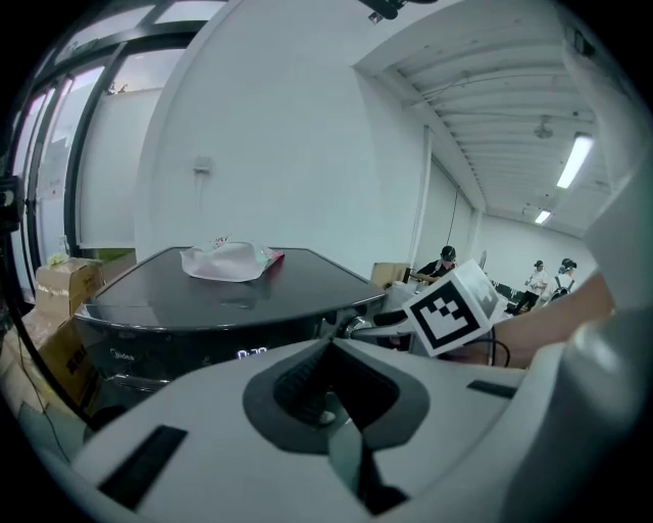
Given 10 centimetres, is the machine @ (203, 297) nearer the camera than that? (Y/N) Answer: N
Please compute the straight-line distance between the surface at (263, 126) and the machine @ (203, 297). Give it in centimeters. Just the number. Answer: 94.7
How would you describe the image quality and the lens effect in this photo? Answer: It is a bright, slightly soft fisheye image with curved distortion and dark corners.
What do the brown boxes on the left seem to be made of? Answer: Cardboard
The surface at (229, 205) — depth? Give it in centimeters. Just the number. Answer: 70.8
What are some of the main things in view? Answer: A glossy black appliance with a soft pack on top, brown boxes, a cube with a black-and-white marker, a gripper, an arm and a few people in the background.
